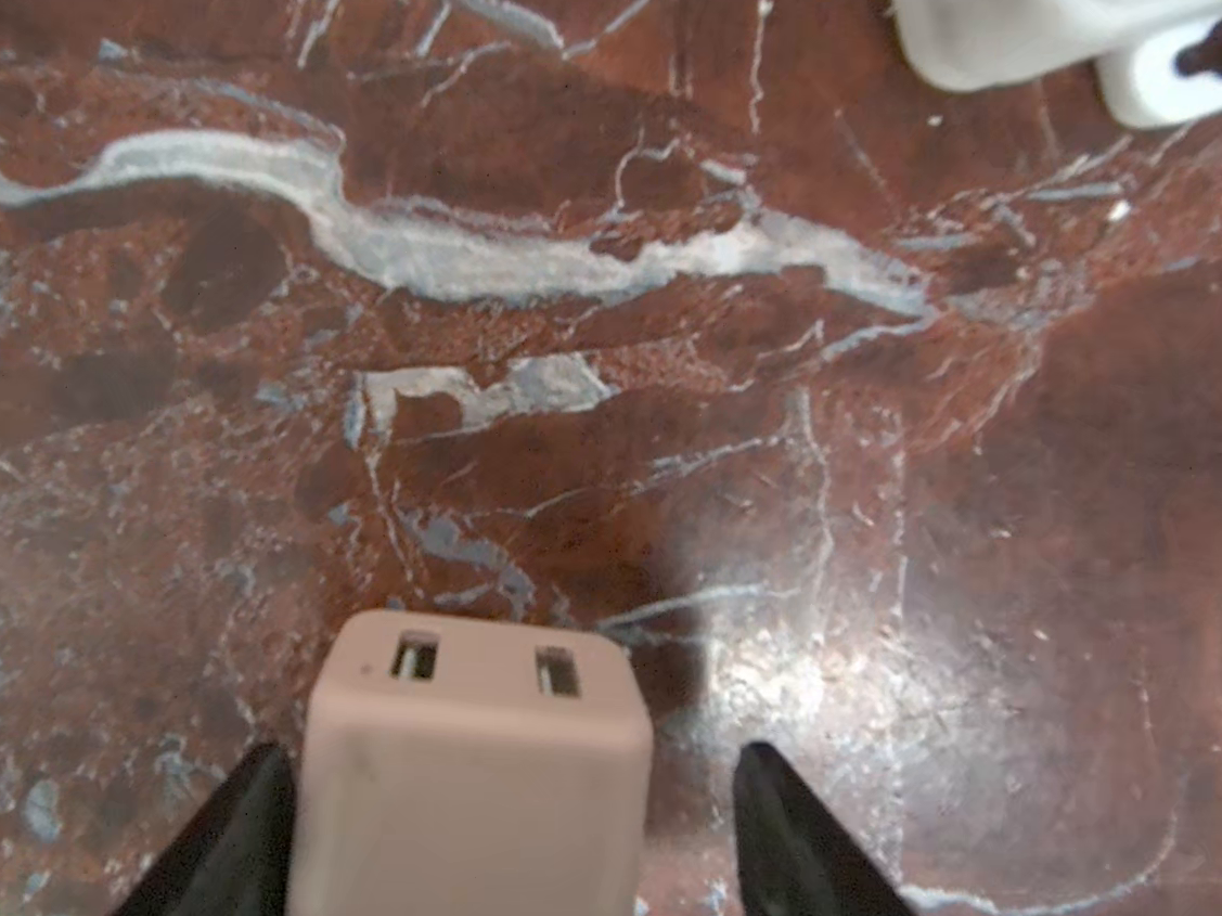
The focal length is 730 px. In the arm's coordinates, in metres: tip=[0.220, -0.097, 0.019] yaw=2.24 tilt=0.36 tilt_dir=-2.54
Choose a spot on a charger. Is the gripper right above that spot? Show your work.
Charger: pixel (472, 797)
Where the gripper would land: (507, 729)
Error right in the picture ≈ -0.004 m
Error up in the picture ≈ 0.012 m, after correcting for the viewing angle (in raw pixels, the point is below the landing spot)
Picture right, in the arm's axes = (cos(yaw), sin(yaw)) = (cos(2.24), sin(2.24)) = (-0.620, 0.784)
Picture up, in the arm's axes = (-sin(yaw), cos(yaw)) = (-0.784, -0.620)
Move = error right × picture right + error up × picture up = -0.004 × (-0.620, 0.784) + 0.012 × (-0.784, -0.620) = (-0.007, -0.011) m
New position = tip + move = (0.220, -0.097) + (-0.007, -0.011) = (0.213, -0.108) m
Length of the move = √((-0.007)² + (-0.011)²) = 0.013 m
Lined up (within 0.02 m)? 0.013 < 0.02, so yes
